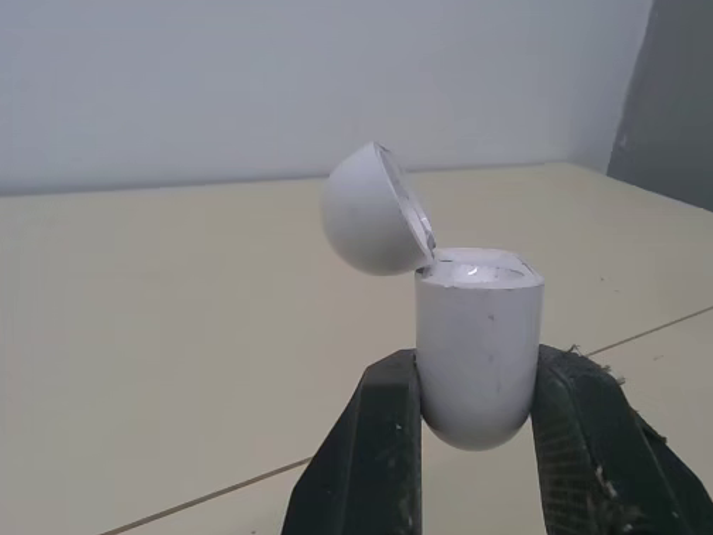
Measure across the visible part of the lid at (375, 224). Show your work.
Physical span ≈ 1.9 cm
Endpoints: (342, 162), (401, 272)
Span in pixels = √((401 - 342)² + (272 - 162)²) = 125 px
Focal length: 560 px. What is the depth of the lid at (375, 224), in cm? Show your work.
Depth = focal length · physical span / span in pixels = 560 · 1.9 / 125 = 8.5 cm
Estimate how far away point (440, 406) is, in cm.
8.4
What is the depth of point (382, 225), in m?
0.08
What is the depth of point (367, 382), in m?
0.08
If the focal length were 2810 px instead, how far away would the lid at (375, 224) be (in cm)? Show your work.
Depth = focal length · physical span / span in pixels = 2810 · 1.9 / 125 = 42.7 cm
